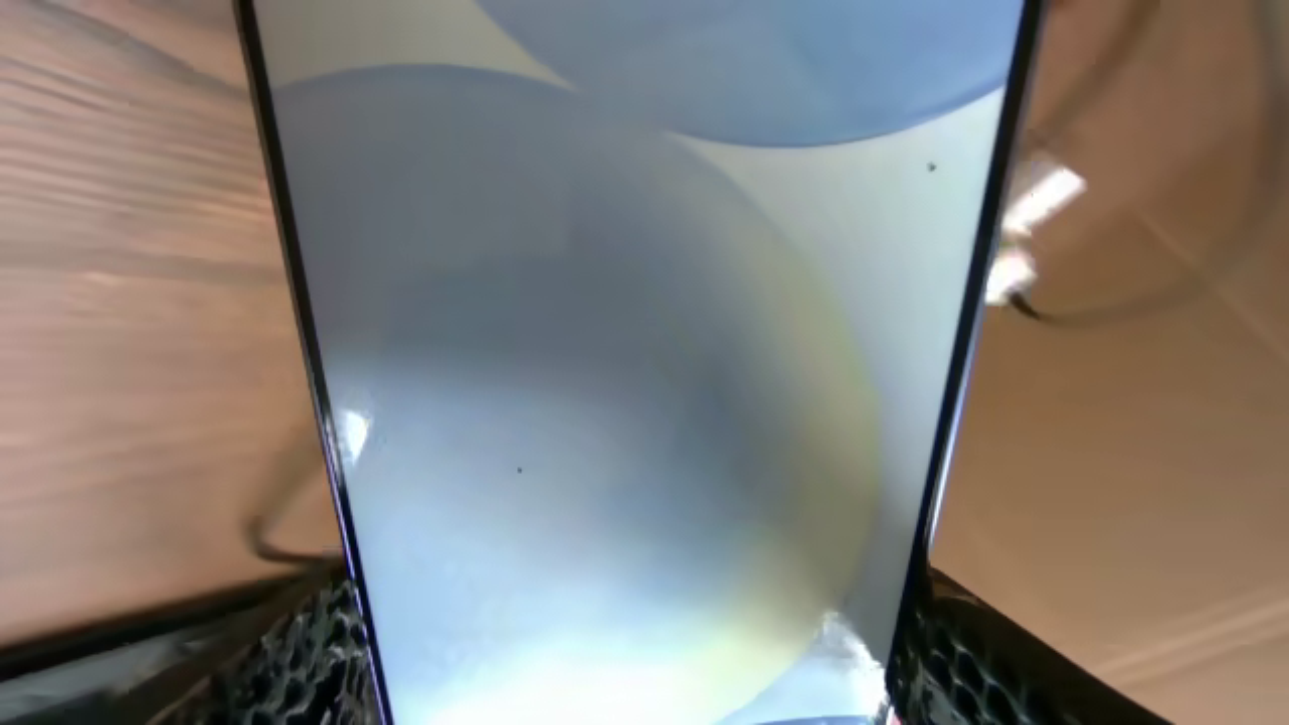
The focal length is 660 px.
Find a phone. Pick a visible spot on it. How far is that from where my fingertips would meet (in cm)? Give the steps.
Where the fingertips would meet: at (640, 595), depth ≈ 9.5 cm
Phone: at (625, 343), depth ≈ 7.7 cm
Forward = object depth - fingertip depth = 7.7 - 9.5 = -1.8 cm
Right of the fingertips ≈ -0.2 cm
Down from the fingertips ≈ -3.6 cm
Straight-line distance = √(forward² + right² + down²) = √((-1.8)² + (-0.2)² + (-3.6)²) = 4.0 cm
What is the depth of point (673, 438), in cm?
8.1
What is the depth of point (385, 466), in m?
0.082
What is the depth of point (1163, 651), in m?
0.747
